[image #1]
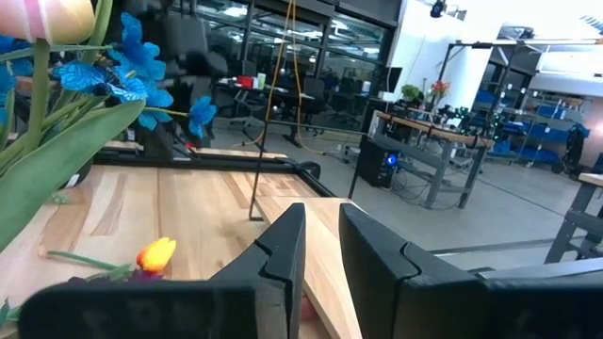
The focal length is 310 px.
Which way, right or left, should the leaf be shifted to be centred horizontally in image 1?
right
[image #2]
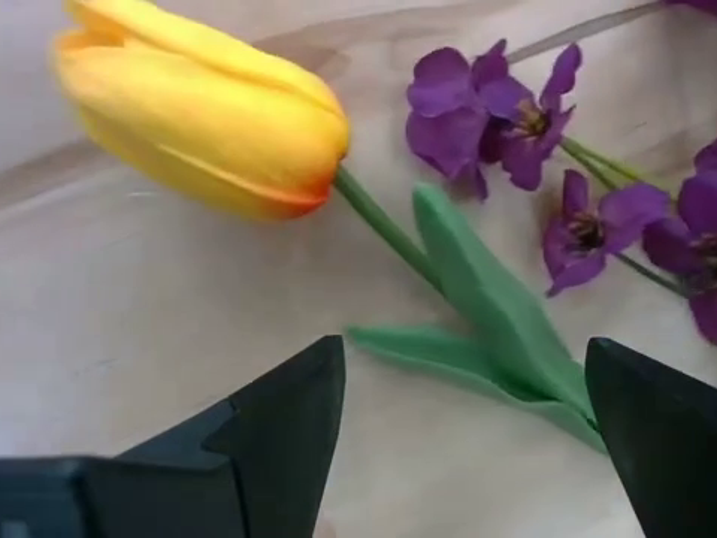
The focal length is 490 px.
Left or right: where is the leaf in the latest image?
right
